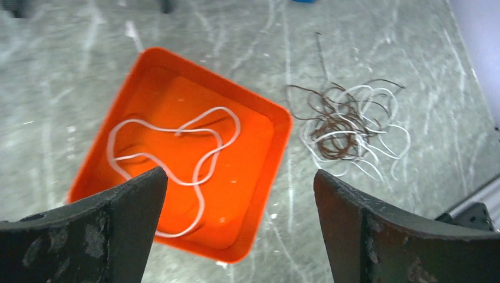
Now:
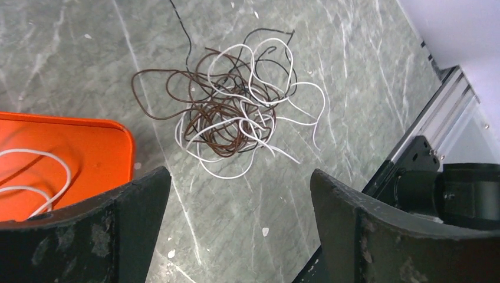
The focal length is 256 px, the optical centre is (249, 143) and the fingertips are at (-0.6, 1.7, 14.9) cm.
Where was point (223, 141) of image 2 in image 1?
[333, 147]
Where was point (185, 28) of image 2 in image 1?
[324, 66]
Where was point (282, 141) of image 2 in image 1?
[368, 164]
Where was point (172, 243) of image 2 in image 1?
[276, 208]
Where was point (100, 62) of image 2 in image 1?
[269, 72]
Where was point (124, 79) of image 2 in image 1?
[279, 87]
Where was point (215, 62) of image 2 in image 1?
[336, 94]
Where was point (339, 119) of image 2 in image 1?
[413, 164]
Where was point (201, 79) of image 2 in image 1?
[327, 102]
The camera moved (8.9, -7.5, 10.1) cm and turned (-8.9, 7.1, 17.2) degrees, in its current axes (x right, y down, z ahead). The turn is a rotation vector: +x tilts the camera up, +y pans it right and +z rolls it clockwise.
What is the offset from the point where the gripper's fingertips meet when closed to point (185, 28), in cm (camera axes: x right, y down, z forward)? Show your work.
In image 1: (324, 66)
Lens distortion: small
Corrected for the turn = (324, 66) rotated by (8.9, -7.1, -17.2) degrees = (262, 8)
Shift in x = 262 - 185 = 77 px
Pixels from centre = 262 - 249 = 13 px
Depth = (focal length × move right - pixels from centre × move ahead) / shift = (256 × 8.9 - 13 × 10.1) / 77 = (2278.4 - 131.3) / 77 = 2147.1 / 77 = 27.9 cm
Right of the camera ≈ -7.0 cm
Down from the camera ≈ -12.7 cm
From the fingertips = (right, down, depth) - fingertips = (-7.0, -12.7, 27.9) - (-0.6, 1.7, 14.9) = (-6.4, -14.4, 13.0) cm
Between the fingers? no
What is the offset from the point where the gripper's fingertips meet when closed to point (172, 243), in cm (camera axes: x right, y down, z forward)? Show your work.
In image 1: (276, 208)
Lens distortion: small
Corrected for the turn = (276, 208) rotated by (8.9, -7.1, -17.2) degrees = (256, 161)
Shift in x = 256 - 172 = 84 px
Pixels from centre = 256 - 249 = 7 px
Depth = (focal length × move right - pixels from centre × move ahead) / shift = (256 × 8.9 - 7 × 10.1) / 84 = (2278.4 - 70.7) / 84 = 2207.7 / 84 = 26.3 cm
Right of the camera ≈ -8.0 cm
Down from the camera ≈ 10.4 cm
From the fingertips = (right, down, depth) - fingertips = (-8.0, 10.4, 26.3) - (-0.6, 1.7, 14.9) = (-7.4, 8.7, 11.4) cm
Between the fingers? no
